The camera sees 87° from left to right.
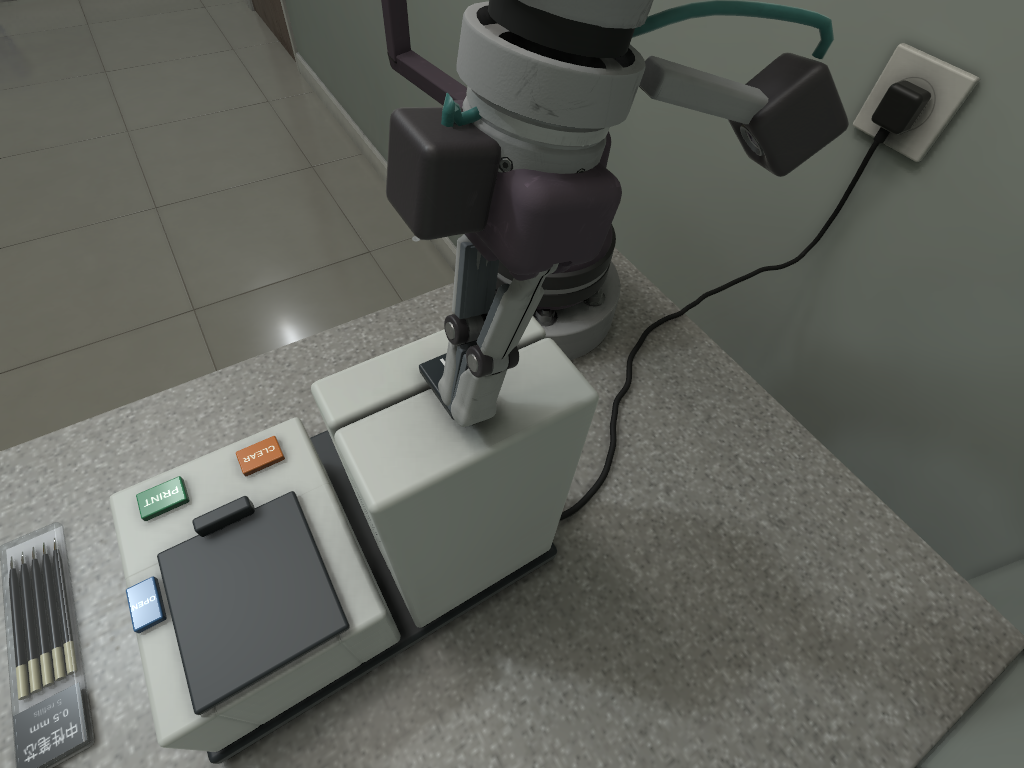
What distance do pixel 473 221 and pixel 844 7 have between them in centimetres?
66.1

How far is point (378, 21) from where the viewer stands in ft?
5.348

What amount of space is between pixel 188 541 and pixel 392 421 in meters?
0.195

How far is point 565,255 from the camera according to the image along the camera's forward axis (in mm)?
149

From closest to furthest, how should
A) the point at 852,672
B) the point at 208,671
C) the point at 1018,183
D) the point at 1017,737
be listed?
the point at 208,671, the point at 1017,737, the point at 852,672, the point at 1018,183

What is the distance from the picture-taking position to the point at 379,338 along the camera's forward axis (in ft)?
1.882

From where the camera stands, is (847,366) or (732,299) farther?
(732,299)

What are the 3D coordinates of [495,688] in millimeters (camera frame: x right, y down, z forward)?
(-12, 220, 387)

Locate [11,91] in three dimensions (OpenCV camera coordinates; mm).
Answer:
(-2290, -1338, 2450)

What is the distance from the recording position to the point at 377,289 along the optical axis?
1832mm

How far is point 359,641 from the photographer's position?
33.1 centimetres

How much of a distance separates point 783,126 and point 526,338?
0.147m

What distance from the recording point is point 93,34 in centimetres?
282.3

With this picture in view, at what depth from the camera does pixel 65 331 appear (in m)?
1.653

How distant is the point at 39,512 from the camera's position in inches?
17.48

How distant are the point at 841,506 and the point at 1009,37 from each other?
437 millimetres

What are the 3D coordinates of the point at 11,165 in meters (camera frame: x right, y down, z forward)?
(-1.988, -0.868, 2.127)

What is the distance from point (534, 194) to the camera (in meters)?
0.131

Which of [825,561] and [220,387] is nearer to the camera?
[825,561]

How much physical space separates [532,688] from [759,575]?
0.684 ft

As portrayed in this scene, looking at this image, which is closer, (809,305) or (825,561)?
(825,561)

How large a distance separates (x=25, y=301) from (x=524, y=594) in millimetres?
2076

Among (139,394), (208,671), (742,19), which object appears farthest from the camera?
(139,394)
